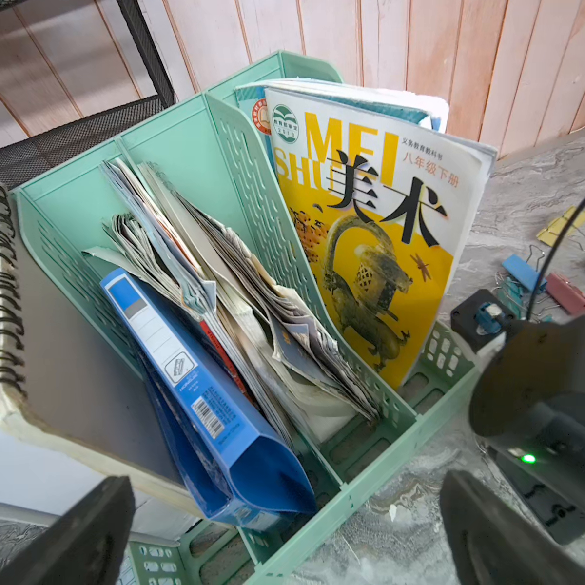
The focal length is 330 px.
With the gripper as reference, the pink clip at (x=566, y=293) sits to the right.
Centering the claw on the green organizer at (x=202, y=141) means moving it 0.075 metres left and 0.074 metres up.
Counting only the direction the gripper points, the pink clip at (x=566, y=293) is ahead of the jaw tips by 0.279 metres.
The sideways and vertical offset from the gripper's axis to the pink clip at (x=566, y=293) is 0.324 metres right and 0.078 metres down.
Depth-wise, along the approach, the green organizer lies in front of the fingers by 0.260 metres.
